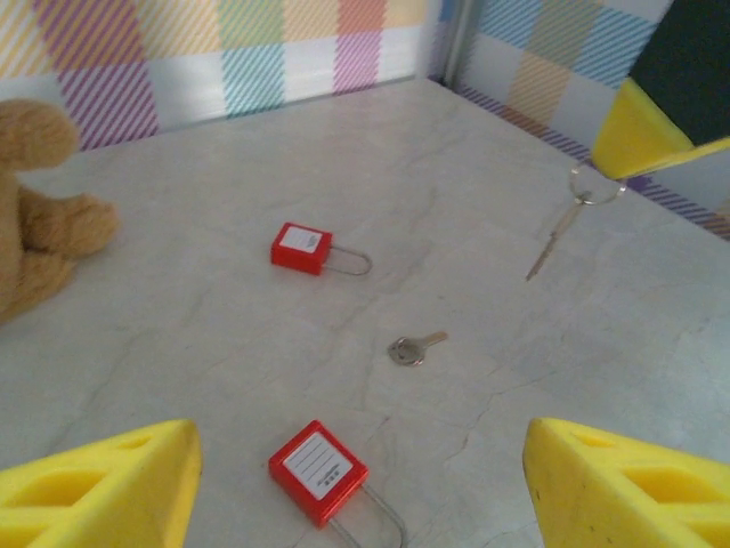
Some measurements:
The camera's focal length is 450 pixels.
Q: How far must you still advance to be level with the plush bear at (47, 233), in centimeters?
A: 24.4cm ahead.
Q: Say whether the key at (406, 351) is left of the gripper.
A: No
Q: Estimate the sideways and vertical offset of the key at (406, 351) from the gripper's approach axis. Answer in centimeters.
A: Move the gripper 3.6cm right and 12.9cm down.
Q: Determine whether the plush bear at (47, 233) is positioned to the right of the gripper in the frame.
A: No
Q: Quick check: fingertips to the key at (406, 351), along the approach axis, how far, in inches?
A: That'd be 8.4in.
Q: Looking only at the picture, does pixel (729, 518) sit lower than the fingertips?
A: Yes.
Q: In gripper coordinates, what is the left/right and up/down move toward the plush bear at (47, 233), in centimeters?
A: Move the gripper 23.3cm left and 4.5cm down.
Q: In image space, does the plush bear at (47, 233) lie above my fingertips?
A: Yes.
